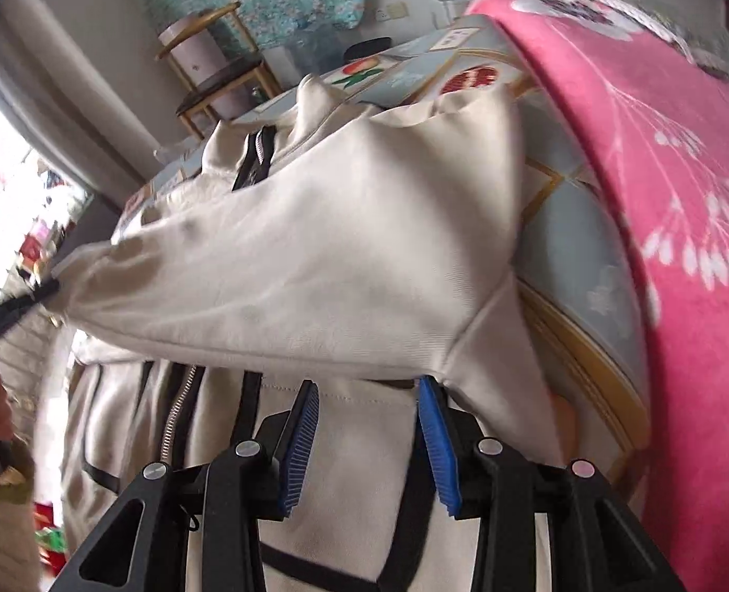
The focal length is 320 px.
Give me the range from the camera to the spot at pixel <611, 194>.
0.161 metres

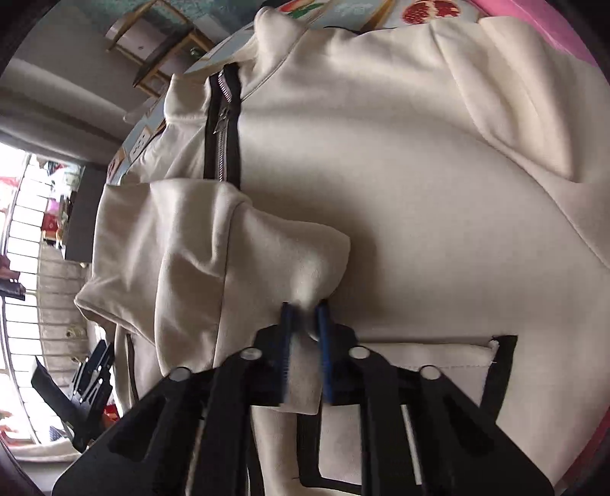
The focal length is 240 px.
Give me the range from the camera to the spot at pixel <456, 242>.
0.100 metres

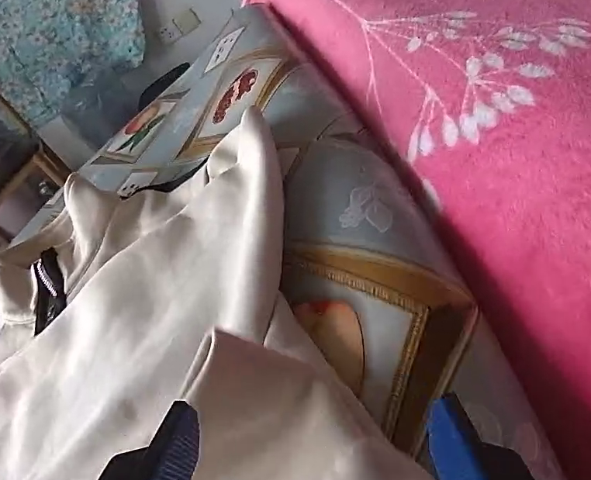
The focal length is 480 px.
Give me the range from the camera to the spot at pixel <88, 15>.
1.629 metres

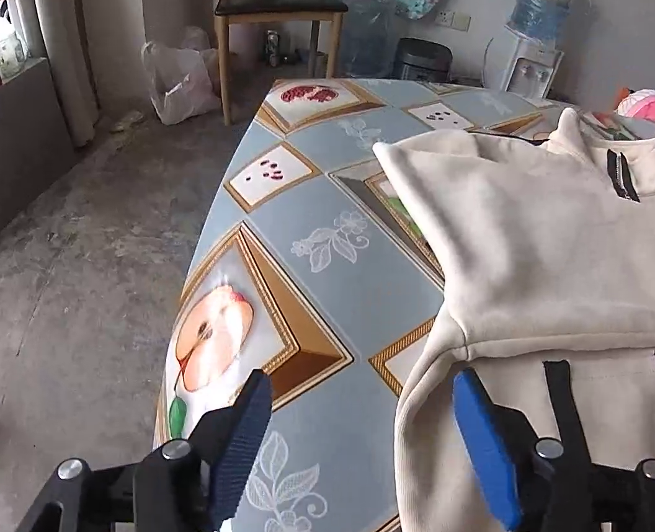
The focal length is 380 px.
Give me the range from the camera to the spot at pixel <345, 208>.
0.270 metres

